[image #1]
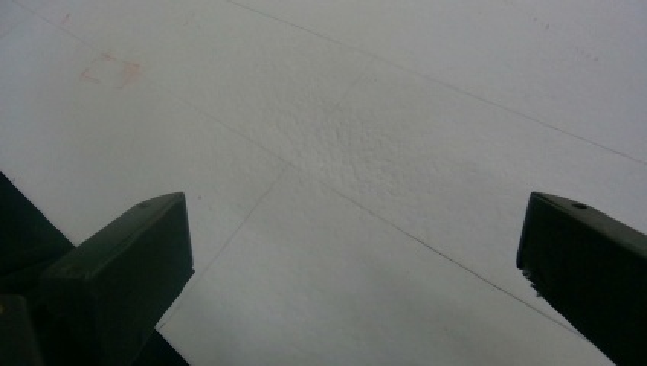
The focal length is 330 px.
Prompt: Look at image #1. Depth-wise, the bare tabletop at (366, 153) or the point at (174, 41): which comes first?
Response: bare tabletop at (366, 153)

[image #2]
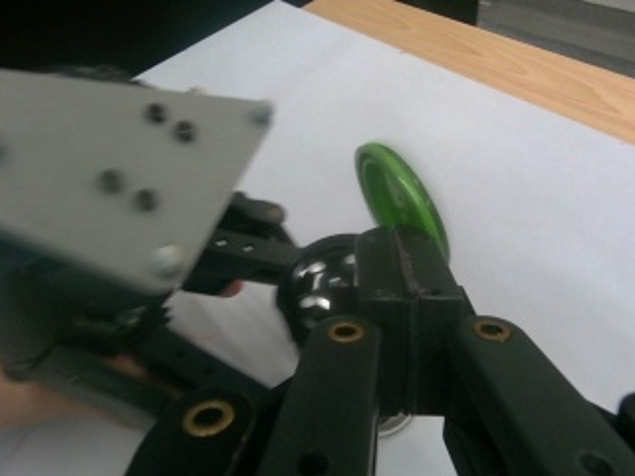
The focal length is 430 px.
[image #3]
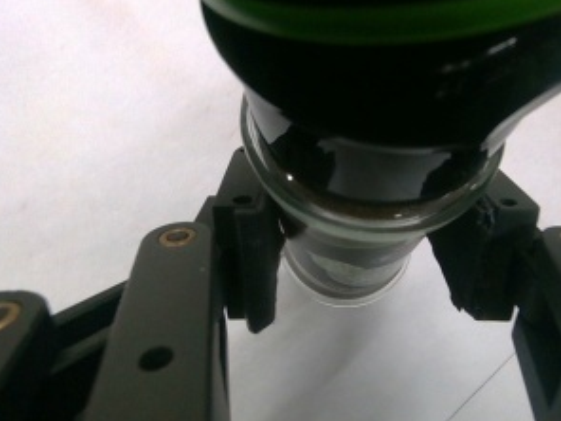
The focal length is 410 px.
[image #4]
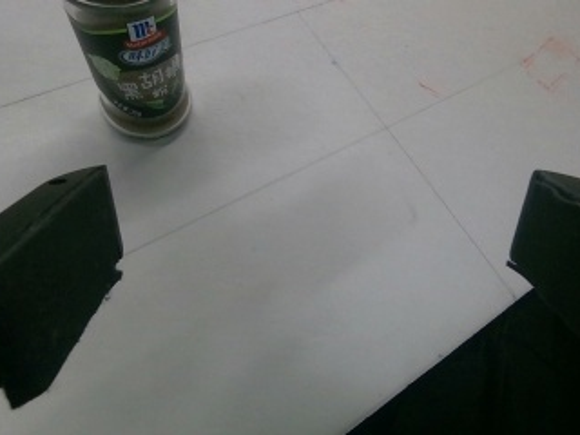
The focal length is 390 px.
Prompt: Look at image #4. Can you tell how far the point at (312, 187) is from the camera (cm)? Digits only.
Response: 19.1

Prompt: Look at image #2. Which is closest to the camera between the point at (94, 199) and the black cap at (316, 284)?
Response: point at (94, 199)

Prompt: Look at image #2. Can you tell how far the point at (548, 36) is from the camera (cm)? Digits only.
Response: 159.4

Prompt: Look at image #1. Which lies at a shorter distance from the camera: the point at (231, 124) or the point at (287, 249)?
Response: point at (287, 249)

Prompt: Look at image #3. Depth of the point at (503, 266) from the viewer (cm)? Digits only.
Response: 8.1

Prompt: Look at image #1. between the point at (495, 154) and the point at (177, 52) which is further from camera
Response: point at (177, 52)

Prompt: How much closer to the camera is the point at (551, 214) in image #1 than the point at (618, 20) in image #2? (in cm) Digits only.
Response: 147.4

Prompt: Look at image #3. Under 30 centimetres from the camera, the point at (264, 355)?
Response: yep

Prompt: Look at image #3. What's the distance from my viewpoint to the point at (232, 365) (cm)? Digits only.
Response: 14.8

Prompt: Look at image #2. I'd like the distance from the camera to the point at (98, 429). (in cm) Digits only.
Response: 22.7

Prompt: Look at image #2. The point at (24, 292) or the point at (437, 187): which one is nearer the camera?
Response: point at (24, 292)

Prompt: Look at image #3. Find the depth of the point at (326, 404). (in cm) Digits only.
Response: 14.1

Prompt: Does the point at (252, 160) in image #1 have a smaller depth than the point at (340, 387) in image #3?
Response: nope

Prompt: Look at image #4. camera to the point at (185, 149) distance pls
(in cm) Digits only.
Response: 18.9

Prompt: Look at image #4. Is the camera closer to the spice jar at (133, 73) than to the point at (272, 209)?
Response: yep

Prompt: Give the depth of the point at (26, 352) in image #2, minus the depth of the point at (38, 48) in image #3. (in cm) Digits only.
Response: -12.2

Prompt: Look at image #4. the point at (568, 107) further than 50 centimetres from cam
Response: nope

